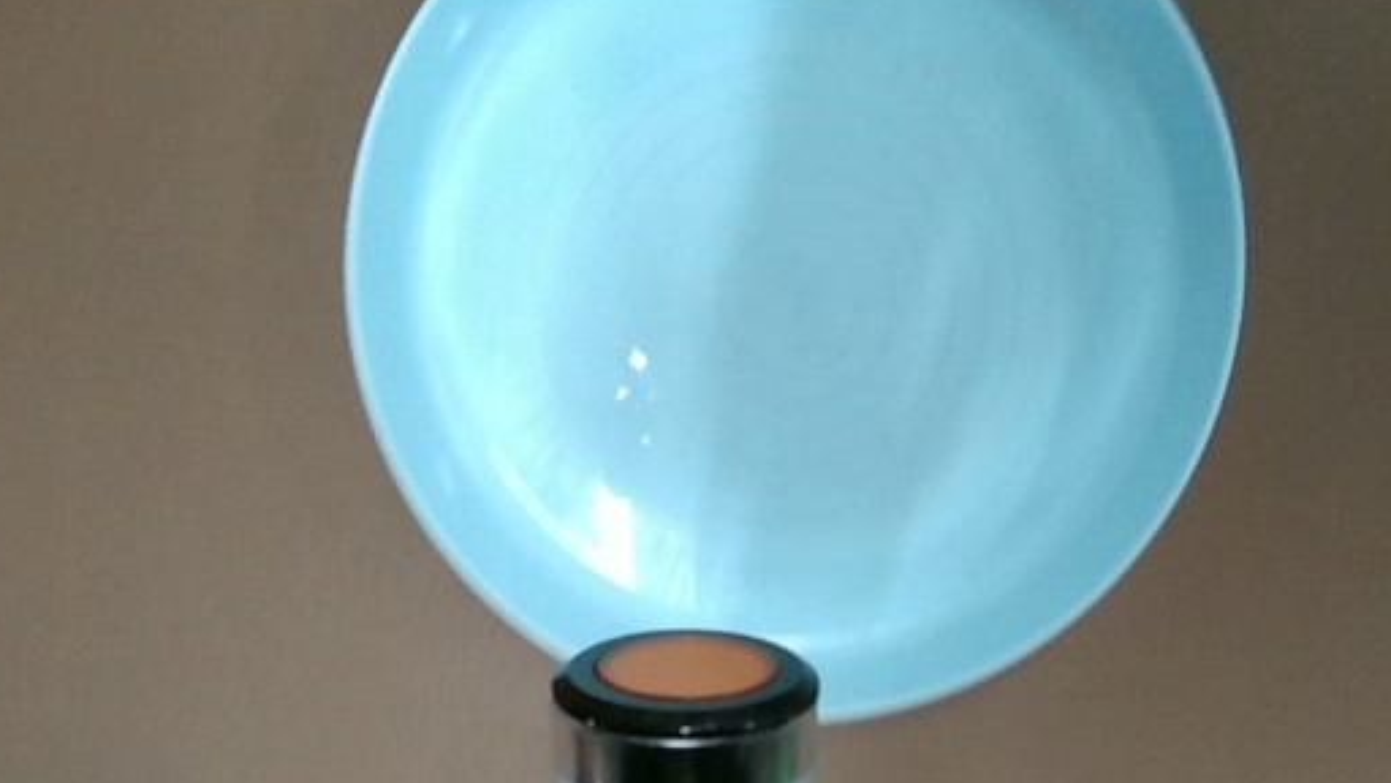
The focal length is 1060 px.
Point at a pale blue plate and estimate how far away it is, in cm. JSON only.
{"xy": [794, 232], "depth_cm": 22.5}
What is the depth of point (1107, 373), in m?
0.230
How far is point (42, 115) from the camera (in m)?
0.225
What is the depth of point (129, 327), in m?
0.237
